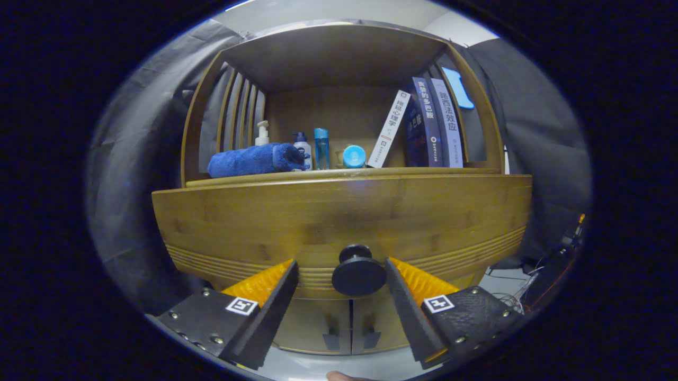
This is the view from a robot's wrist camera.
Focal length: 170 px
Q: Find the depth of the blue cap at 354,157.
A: 8.7 in
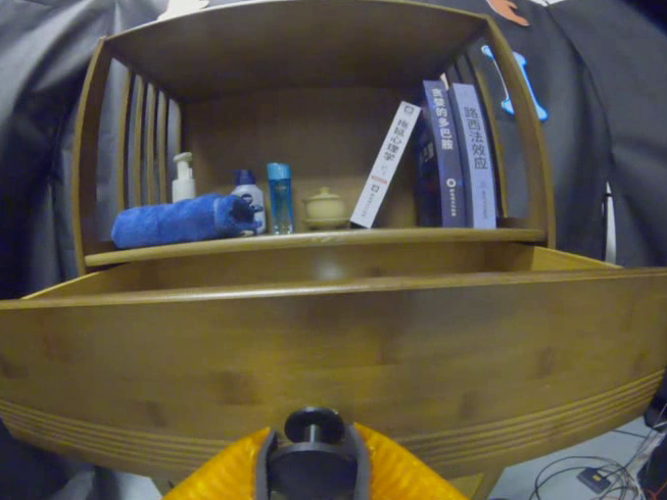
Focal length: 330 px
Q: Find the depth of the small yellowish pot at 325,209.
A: 22.7 in
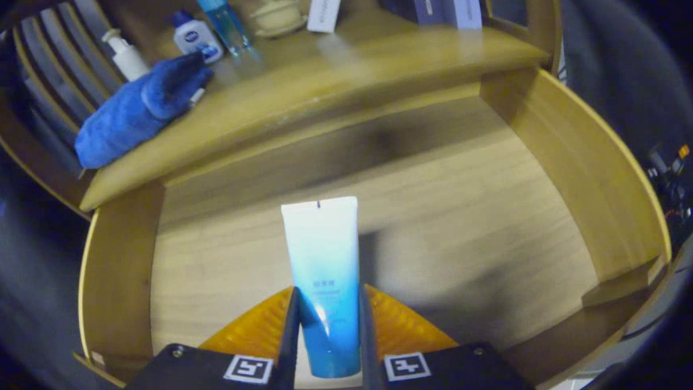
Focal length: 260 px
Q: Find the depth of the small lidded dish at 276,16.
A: 11.0 in
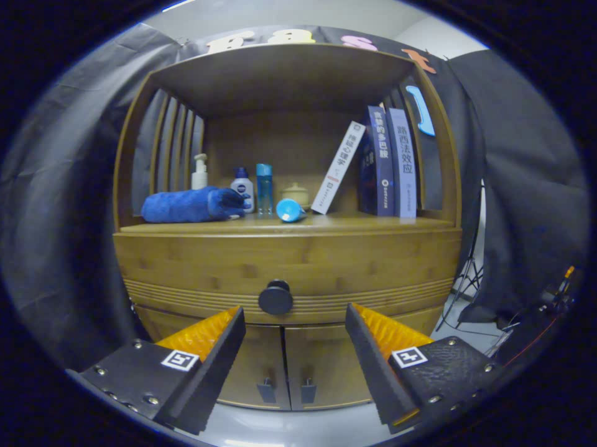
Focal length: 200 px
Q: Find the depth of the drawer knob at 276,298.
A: 8.1 in
